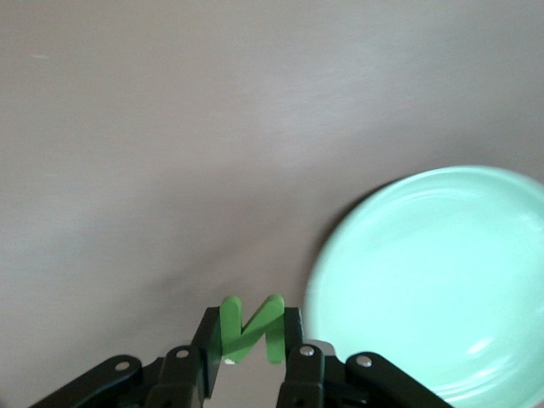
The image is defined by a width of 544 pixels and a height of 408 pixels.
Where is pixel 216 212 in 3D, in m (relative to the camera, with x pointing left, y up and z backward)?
(0.042, -0.006, -0.242)

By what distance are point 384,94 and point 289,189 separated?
95 mm

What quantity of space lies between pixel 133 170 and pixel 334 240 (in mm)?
151

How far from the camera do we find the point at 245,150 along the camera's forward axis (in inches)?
9.27

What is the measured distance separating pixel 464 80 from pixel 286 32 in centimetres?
13.0

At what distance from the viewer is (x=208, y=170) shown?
0.778 feet

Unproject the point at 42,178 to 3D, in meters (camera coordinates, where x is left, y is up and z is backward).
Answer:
(0.167, 0.020, -0.235)

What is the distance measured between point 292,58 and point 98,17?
0.441 ft

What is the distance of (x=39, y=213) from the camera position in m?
0.239

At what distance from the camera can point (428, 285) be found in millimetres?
250

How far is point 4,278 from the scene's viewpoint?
0.805 feet

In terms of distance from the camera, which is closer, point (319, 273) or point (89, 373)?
point (89, 373)

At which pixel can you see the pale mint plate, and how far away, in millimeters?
(433, 281), 250 millimeters

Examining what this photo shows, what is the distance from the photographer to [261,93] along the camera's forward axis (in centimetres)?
23.0

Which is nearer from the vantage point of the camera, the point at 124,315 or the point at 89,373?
the point at 89,373

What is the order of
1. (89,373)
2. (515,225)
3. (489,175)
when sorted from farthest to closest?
(515,225) → (489,175) → (89,373)

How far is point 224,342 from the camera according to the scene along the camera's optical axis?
0.488 feet

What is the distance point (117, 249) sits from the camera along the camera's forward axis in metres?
0.244
